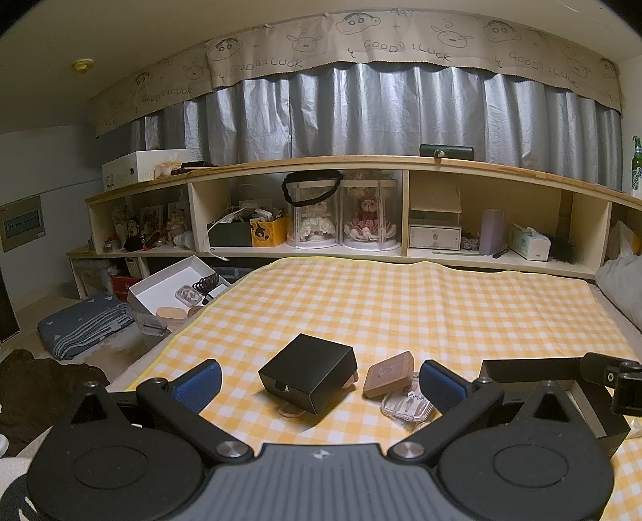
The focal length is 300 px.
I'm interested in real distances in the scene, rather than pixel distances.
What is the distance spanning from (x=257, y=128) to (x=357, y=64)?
467mm

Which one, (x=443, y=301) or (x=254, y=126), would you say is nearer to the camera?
(x=443, y=301)

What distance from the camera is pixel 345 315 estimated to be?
0.61m

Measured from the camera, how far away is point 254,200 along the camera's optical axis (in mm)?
1102

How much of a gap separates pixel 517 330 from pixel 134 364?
0.75 metres

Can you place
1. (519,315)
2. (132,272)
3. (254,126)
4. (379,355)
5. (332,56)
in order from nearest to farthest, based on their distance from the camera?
(379,355) → (519,315) → (332,56) → (254,126) → (132,272)

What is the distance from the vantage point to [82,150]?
144.3cm

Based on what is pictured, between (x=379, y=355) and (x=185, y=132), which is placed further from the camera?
(x=185, y=132)

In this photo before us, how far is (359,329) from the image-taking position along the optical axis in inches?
22.19

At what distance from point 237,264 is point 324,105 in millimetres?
681

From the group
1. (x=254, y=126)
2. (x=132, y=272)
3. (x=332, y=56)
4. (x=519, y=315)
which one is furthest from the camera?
(x=132, y=272)

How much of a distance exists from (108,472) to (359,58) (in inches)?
47.26

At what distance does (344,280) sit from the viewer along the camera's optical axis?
0.74 meters

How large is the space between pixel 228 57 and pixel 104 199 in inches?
32.32

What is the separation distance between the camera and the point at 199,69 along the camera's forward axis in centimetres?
97.3

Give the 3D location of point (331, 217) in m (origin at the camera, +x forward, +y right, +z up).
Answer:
(0.940, 0.034, 0.239)

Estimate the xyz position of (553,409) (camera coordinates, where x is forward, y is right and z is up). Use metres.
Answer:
(0.070, 0.076, -0.038)

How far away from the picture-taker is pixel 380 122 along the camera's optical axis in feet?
3.10

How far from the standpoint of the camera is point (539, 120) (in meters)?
0.76

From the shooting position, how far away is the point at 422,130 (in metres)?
0.92

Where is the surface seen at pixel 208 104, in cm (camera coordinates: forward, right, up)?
(105.7, -48.8, 82.3)

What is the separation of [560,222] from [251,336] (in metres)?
1.13

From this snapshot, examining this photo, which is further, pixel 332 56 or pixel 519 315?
pixel 332 56
